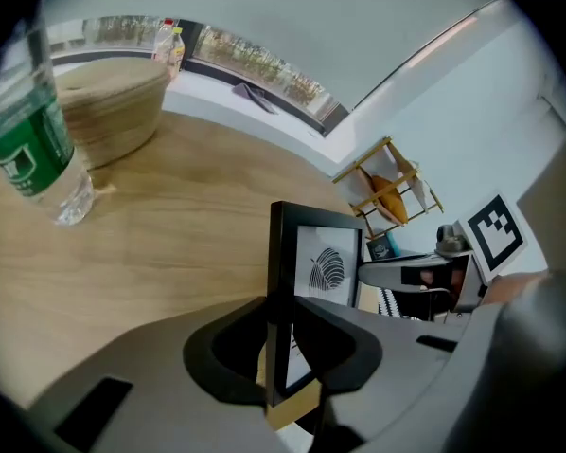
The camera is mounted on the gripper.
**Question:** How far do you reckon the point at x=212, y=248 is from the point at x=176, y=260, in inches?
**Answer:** Roughly 1.7 in

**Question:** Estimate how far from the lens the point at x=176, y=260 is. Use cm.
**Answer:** Roughly 13.6 cm

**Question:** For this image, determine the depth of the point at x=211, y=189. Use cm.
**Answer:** Roughly 19.4 cm

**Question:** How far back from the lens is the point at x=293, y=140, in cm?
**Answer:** Roughly 63.6 cm

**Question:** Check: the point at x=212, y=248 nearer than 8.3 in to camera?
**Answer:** Yes

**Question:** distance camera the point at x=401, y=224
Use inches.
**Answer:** Roughly 39.5 in

